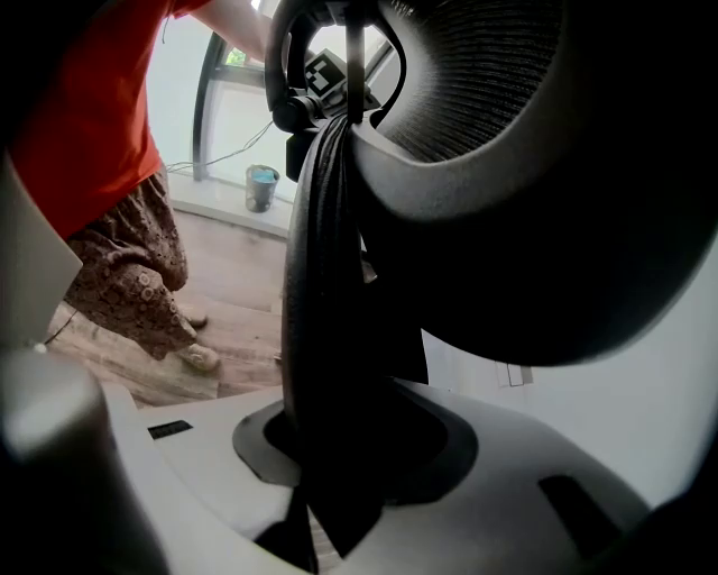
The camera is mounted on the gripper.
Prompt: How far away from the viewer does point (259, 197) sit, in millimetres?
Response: about 1065 mm

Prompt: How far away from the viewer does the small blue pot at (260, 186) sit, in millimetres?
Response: about 1009 mm

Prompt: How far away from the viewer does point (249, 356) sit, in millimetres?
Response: about 777 mm

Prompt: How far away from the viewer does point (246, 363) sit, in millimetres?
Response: about 751 mm

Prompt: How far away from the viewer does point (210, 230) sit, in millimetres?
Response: about 944 mm

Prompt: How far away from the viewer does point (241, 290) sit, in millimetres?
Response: about 918 mm

